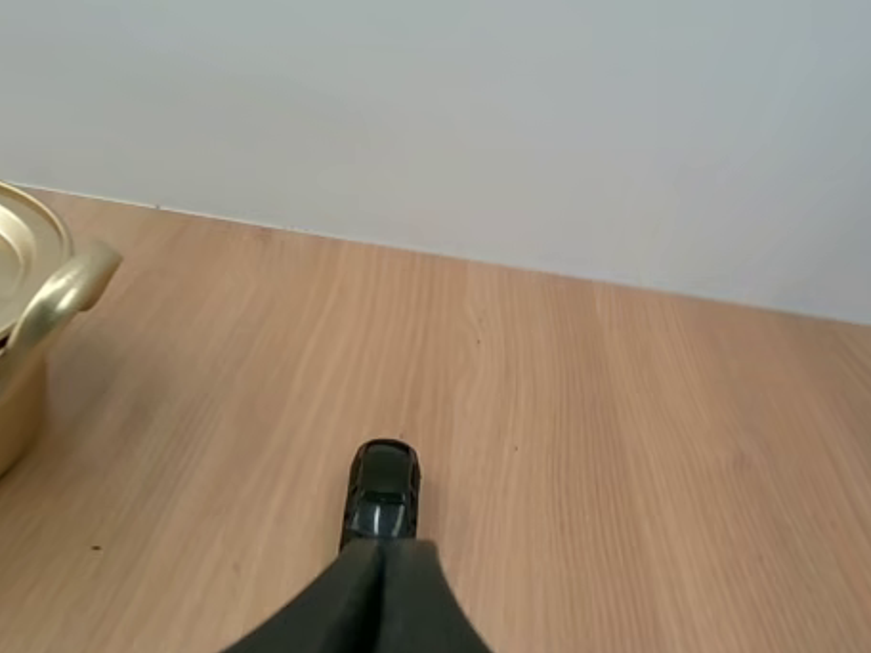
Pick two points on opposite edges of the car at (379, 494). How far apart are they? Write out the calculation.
Real size ~ 2.6 cm
Edge pixels: (348, 492), (418, 498)
Size in pixels = sqrt((418 - 348)**2 + (498 - 492)**2) = 70 px
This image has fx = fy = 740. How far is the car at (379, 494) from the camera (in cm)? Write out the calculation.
Depth = focal length * real size / size in pixels = 740 * 2.6 / 70 = 27.5 cm
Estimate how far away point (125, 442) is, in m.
0.30
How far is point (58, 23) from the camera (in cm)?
40.9
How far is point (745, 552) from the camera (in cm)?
31.0
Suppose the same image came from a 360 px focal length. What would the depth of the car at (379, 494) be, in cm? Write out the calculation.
Depth = focal length * real size / size in pixels = 360 * 2.6 / 70 = 13.4 cm
